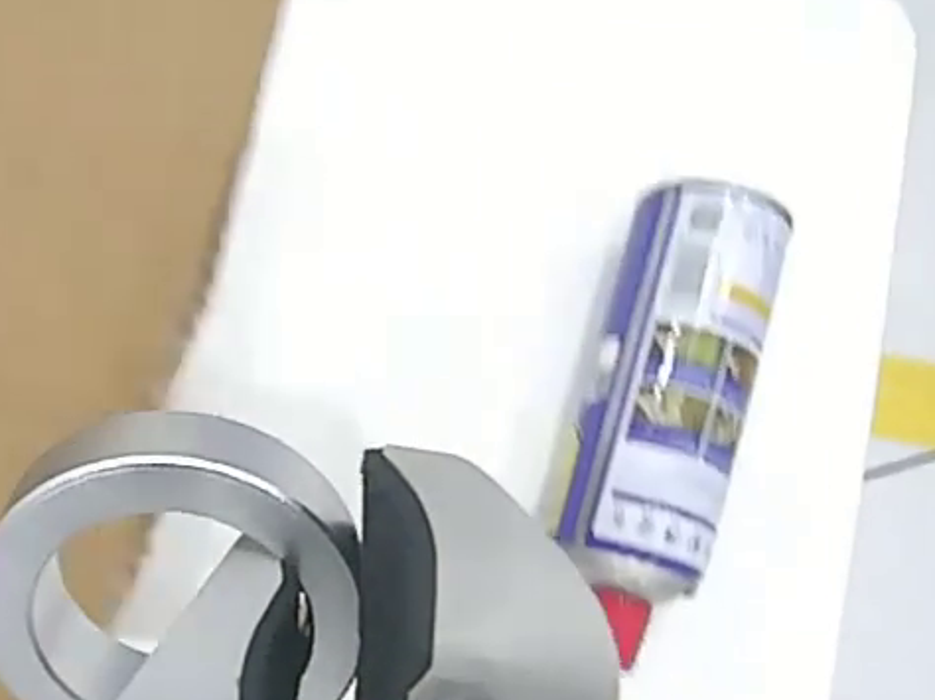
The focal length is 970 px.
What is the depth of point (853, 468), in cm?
43.4
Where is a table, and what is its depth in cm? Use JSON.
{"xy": [503, 83], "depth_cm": 44.6}
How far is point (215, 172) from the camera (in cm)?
23.5
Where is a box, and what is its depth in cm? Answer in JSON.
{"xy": [54, 225], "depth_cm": 24.3}
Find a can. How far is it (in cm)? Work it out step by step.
Location: (687, 375)
Edges: (576, 399), (740, 440)
Size in the image = √((740 − 576)² + (440 − 399)²) = 169 px
True size ≈ 6.6 cm
Distance = focal length × true size ÷ size in the image = 970 × 6.6 ÷ 169 = 37.9 cm
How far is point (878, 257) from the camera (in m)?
0.450
